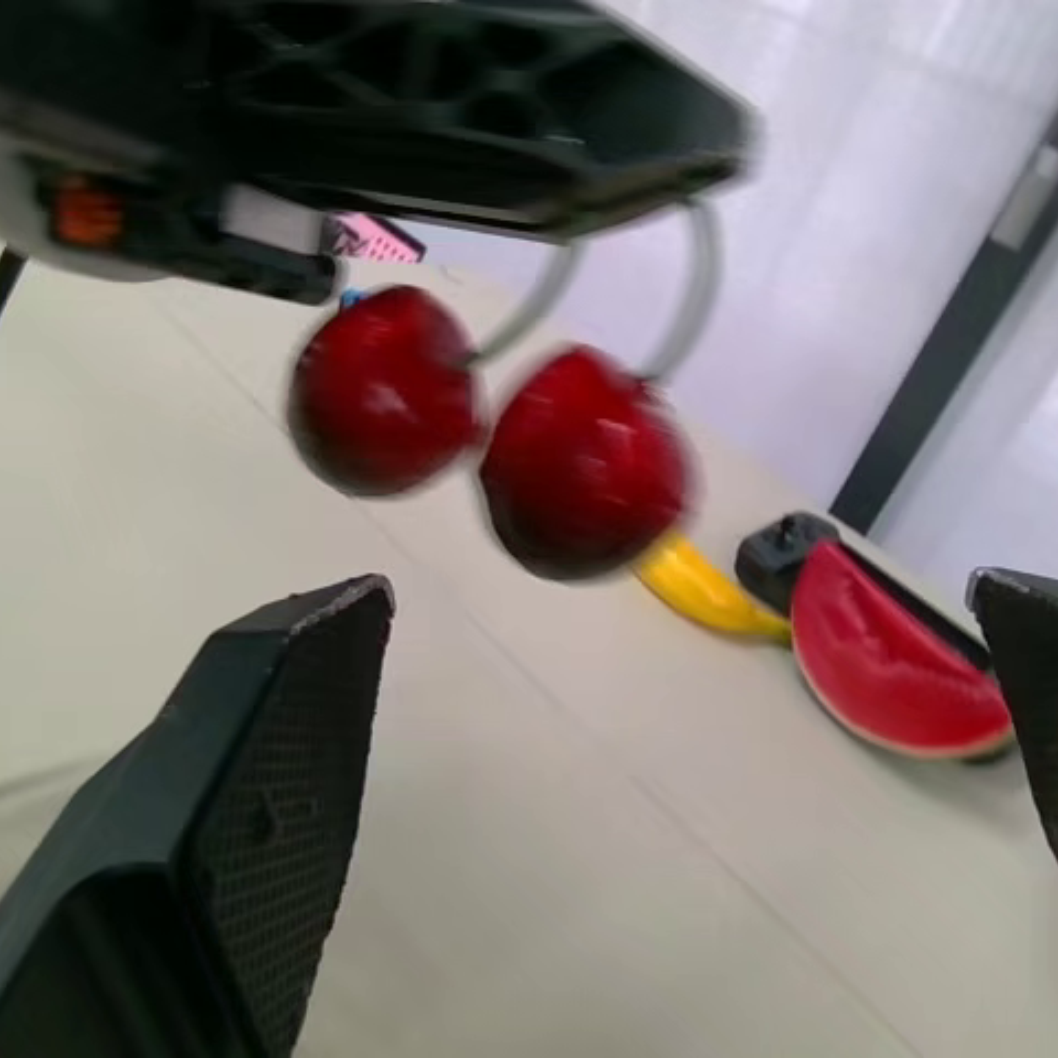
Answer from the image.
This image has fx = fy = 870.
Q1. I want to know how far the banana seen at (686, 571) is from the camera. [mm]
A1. about 493mm

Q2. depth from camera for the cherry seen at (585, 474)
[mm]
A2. about 96mm

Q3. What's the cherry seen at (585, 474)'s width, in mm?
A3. about 26mm

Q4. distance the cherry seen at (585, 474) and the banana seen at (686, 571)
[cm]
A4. about 40.1cm

